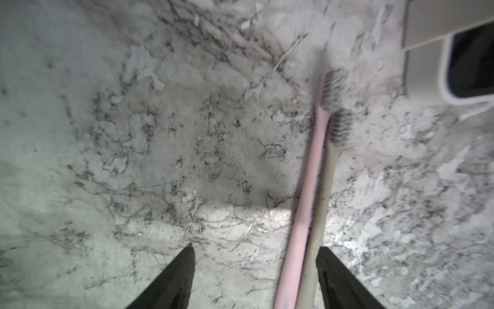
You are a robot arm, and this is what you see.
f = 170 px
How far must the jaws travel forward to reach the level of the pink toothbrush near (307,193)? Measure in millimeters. Still 24 mm.
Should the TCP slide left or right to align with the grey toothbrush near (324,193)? Hmm, right.
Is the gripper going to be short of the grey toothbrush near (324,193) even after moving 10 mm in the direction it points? yes
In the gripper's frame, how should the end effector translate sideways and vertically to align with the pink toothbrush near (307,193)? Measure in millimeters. You'd move 34 mm right and 21 mm up.
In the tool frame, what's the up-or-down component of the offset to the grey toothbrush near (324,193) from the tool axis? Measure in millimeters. Target offset 22 mm up.
